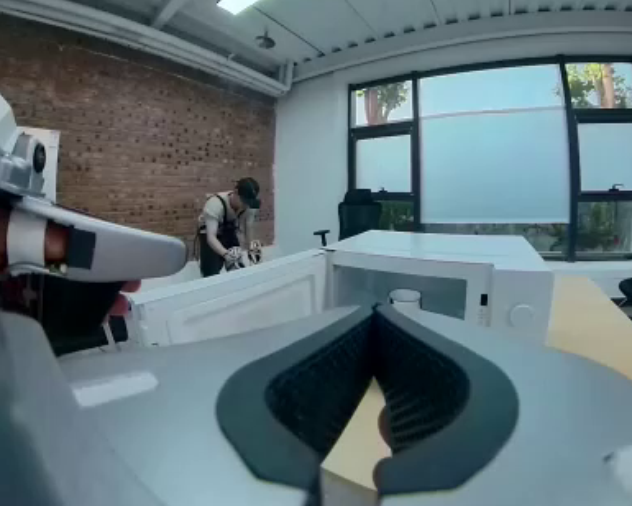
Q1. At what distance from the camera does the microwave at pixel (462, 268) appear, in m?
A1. 0.379 m

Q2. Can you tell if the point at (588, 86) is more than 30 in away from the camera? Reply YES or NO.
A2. YES

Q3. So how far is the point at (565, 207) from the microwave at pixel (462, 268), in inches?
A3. 92.8 in

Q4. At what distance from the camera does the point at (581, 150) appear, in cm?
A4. 131.5 cm

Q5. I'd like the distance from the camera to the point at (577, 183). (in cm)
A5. 139.9 cm

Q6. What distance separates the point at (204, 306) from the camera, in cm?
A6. 36.8 cm

